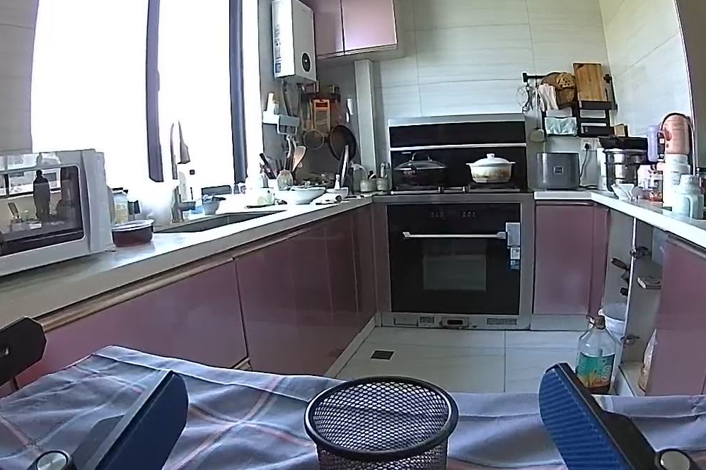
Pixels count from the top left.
Which is nearer to us in this shot, the microwave or the black oven at pixel (455, 256)?
=> The microwave.
With the gripper opened to 1.8 m, will the black oven at pixel (455, 256) fit between the fingers?
=> Yep.
